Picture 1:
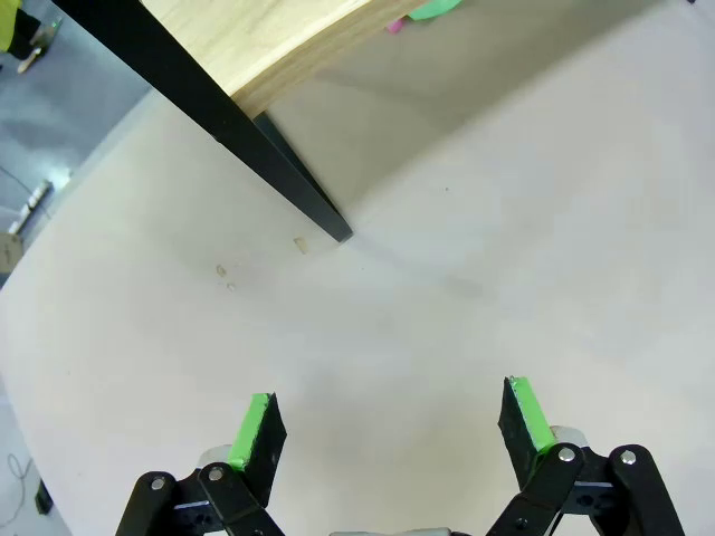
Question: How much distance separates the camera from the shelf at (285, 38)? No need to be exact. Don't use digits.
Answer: Ten centimetres

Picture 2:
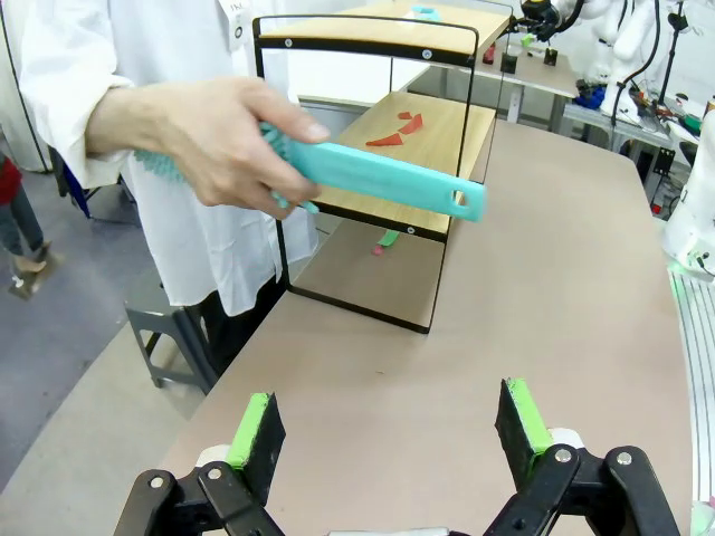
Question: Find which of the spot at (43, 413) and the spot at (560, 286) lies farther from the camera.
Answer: The spot at (43, 413)

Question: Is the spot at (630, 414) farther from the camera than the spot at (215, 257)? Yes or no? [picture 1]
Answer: No

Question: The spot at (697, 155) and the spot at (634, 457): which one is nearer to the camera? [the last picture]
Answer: The spot at (634, 457)

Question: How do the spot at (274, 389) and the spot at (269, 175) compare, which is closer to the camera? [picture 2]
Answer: The spot at (269, 175)

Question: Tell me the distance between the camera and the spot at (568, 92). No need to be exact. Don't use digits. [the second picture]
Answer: One hundred sixty-seven centimetres

